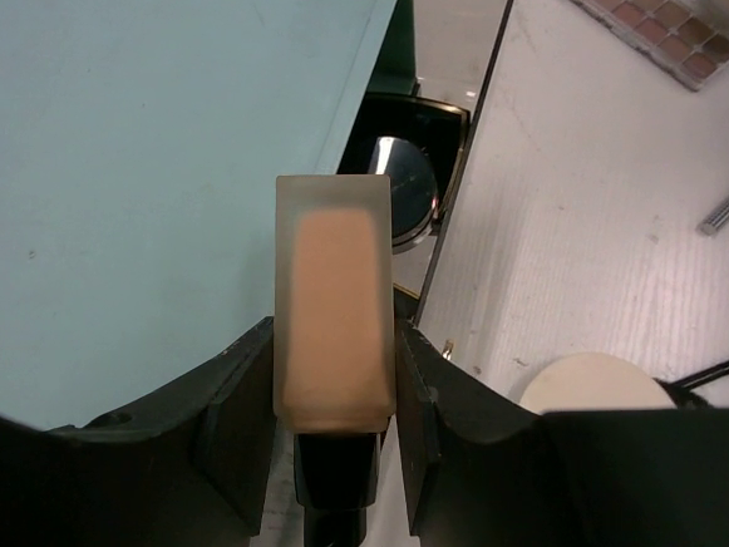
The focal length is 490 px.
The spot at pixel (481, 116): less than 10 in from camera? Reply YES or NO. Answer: NO
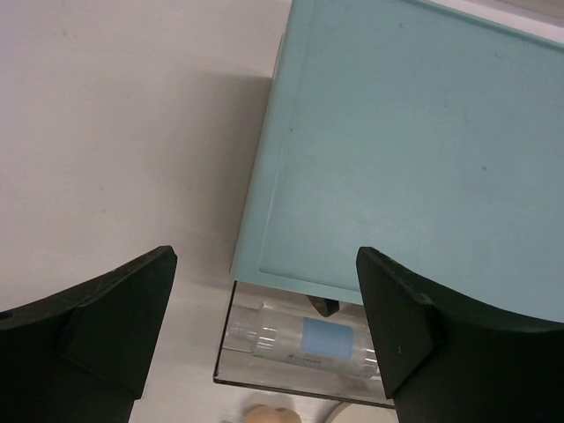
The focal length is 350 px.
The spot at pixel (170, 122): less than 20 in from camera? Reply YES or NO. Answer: YES
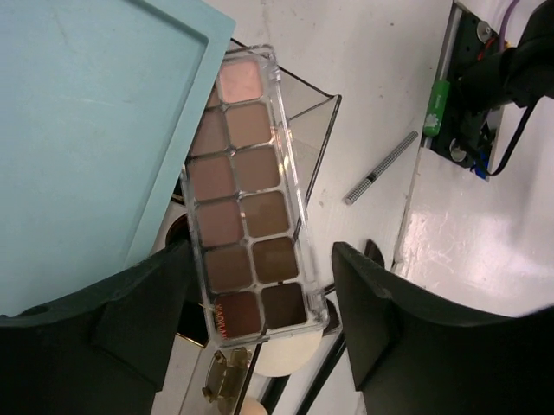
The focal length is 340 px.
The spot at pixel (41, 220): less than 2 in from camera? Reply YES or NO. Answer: NO
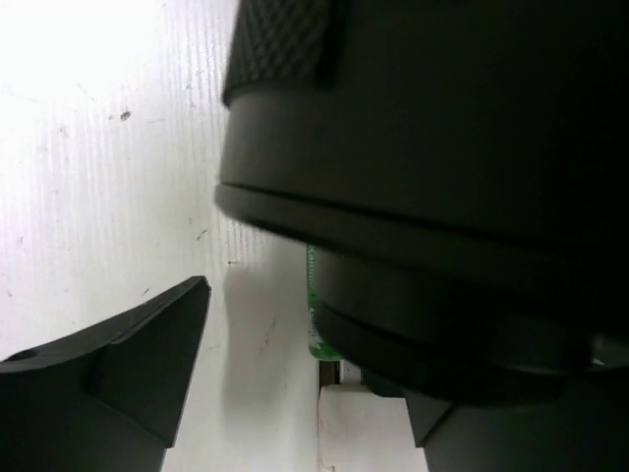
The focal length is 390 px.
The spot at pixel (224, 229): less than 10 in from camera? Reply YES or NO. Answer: YES
